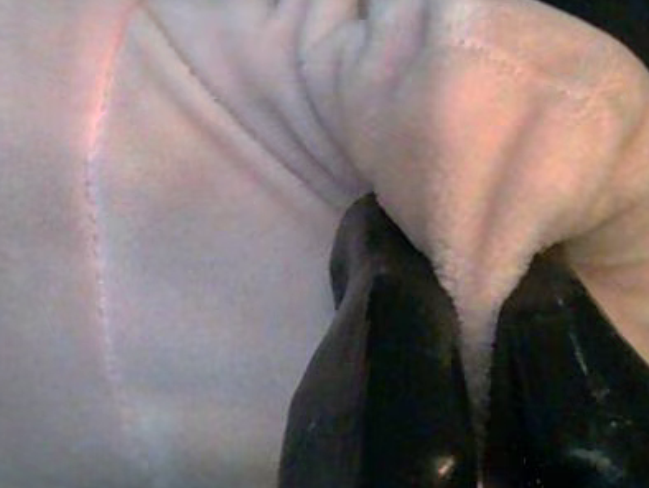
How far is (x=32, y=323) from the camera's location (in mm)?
116

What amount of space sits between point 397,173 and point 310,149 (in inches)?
1.12

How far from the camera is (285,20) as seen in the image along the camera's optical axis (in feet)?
0.356

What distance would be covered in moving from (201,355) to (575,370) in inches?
2.62

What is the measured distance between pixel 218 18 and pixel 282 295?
0.048 metres

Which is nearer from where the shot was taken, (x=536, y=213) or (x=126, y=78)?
(x=536, y=213)

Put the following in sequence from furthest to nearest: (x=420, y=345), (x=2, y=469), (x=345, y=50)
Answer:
(x=2, y=469), (x=345, y=50), (x=420, y=345)

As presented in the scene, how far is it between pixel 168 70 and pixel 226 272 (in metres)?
0.035

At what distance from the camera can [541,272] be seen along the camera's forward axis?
70 millimetres

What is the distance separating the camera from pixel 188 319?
11.2 cm

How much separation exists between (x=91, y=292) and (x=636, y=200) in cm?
8.5

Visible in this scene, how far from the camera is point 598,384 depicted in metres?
0.062

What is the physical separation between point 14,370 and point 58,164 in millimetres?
38

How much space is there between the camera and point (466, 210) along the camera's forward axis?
7.3 centimetres

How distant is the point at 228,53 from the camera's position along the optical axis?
0.361ft

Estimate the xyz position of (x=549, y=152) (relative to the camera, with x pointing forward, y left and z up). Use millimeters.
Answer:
(74, -26, 10)

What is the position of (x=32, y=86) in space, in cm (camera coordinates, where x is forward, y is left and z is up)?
(11.1, 4.8, 2.6)

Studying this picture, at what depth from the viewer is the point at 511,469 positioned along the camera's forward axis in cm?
6.8

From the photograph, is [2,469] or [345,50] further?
[2,469]

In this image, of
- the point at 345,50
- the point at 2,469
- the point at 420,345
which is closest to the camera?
the point at 420,345

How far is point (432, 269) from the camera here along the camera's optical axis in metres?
0.073

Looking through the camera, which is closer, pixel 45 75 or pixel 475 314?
pixel 475 314

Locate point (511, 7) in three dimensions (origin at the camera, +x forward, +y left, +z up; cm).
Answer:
(8.4, -2.4, 3.1)
